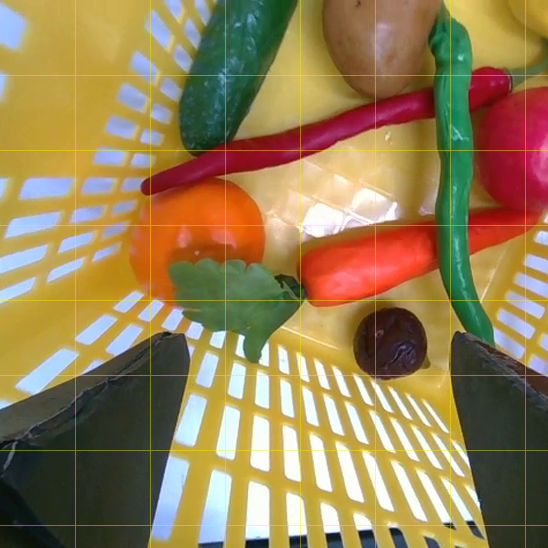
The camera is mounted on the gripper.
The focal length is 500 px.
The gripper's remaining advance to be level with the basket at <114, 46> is 4 inches.
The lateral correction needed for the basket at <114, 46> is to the left.
